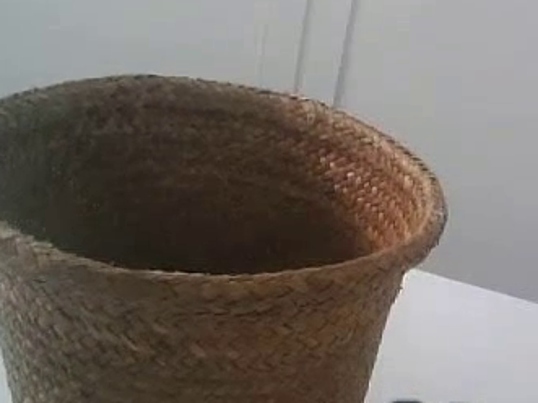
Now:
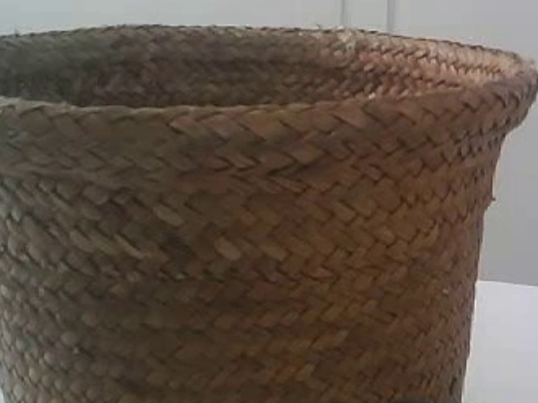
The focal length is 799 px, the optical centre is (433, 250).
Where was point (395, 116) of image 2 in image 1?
[328, 283]
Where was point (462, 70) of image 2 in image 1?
[396, 169]
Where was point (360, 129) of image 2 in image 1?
[303, 293]
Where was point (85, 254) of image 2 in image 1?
[96, 340]
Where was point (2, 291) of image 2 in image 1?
[27, 343]
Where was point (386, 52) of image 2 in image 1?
[339, 130]
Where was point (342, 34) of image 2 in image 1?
[305, 104]
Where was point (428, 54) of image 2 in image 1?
[372, 143]
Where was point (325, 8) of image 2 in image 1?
out of view
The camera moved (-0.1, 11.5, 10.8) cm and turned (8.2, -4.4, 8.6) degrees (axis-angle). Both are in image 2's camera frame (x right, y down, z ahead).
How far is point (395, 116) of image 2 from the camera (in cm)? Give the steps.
Match in image 1: (328, 283)
Lens distortion: small
With the camera's turn undone = (328, 283) rotated by (-8.2, 4.4, -8.6) degrees = (403, 409)
Disparity in y = 409 - 116 = 293 px
Pixels from centre = 409 - 250 = 159 px
Depth = (focal length × move down - pixels from centre × move ahead) / disparity = (799 × 11.5 - 159 × 10.8) / 293 = (9188.5 - 1717.2) / 293 = 7471.3 / 293 = 25.5 cm
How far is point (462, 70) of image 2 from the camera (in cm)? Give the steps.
Match in image 1: (396, 169)
Lens distortion: small
With the camera's turn undone = (396, 169) rotated by (-8.2, 4.4, -8.6) degrees = (454, 285)
Disparity in y = 285 - 70 = 215 px
Pixels from centre = 285 - 250 = 35 px
Depth = (focal length × move down - pixels from centre × move ahead) / disparity = (799 × 11.5 - 35 × 10.8) / 215 = (9188.5 - 378) / 215 = 8810.5 / 215 = 41.0 cm
